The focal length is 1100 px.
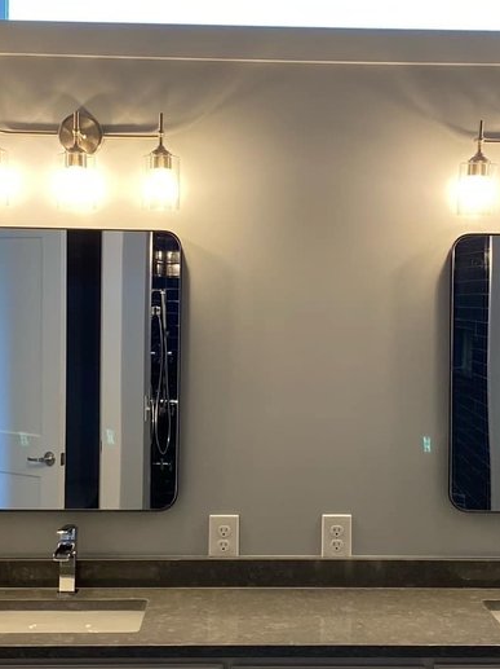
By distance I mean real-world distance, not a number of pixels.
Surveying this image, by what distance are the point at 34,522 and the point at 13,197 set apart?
850 mm

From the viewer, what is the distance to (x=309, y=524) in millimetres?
2884

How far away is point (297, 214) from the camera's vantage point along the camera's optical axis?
2892mm

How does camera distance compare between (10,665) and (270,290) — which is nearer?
(10,665)

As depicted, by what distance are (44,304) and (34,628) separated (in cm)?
81

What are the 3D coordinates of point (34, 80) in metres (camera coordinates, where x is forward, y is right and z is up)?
(2.88, -0.56, 0.66)

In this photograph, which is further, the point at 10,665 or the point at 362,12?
the point at 362,12

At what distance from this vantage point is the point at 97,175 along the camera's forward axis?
2.86 metres

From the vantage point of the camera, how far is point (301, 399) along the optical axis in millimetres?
2886

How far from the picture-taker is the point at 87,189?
282cm

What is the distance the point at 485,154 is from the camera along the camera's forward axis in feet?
9.44

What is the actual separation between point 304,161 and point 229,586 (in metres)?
1.13

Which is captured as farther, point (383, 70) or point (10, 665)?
point (383, 70)

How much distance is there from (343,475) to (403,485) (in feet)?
0.54

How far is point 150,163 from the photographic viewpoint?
2790mm

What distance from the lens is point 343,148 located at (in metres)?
2.89

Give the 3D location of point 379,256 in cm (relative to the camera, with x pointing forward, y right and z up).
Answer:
(289, 34, 21)

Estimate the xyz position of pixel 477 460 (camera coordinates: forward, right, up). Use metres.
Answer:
(2.86, 0.60, -0.33)

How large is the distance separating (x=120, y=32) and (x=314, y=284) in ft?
2.69

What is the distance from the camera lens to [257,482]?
288cm

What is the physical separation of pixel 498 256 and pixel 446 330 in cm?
24
